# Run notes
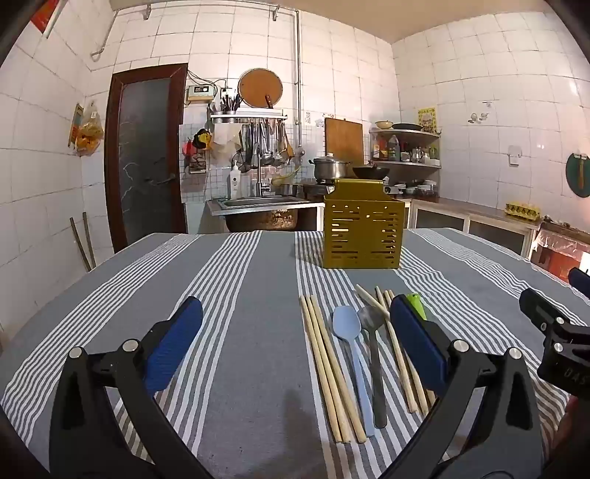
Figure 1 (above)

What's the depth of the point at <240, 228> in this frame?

about 50.8 inches

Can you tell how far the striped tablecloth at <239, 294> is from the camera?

about 12.8 inches

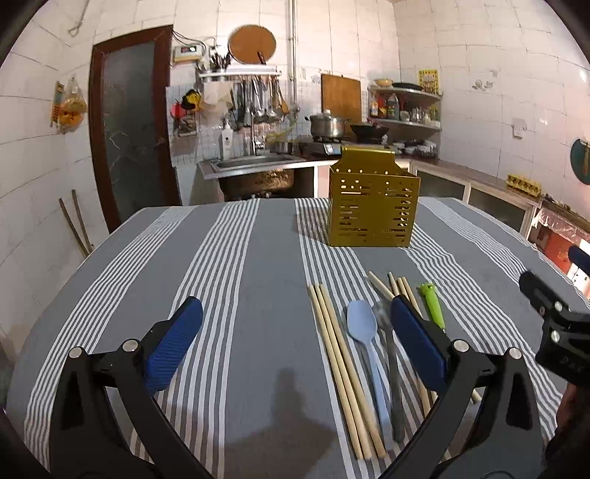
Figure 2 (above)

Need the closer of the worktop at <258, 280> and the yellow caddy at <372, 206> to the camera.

the worktop

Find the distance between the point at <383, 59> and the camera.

about 67.7 inches

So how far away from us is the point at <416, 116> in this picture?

about 65.7 inches

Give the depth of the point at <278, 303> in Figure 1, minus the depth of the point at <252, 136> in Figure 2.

-45.9 inches

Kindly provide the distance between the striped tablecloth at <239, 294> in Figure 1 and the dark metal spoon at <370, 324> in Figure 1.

about 7.5 inches

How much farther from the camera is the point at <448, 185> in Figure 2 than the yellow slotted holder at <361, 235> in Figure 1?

37.3 inches

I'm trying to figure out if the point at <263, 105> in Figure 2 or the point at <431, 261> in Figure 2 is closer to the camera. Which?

the point at <431, 261> in Figure 2

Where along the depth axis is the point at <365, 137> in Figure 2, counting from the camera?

about 61.8 inches

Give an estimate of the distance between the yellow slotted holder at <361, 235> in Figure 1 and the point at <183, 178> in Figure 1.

about 59.3 inches

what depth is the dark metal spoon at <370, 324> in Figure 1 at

about 9.7 inches

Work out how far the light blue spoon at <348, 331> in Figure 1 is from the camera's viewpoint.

about 9.4 inches

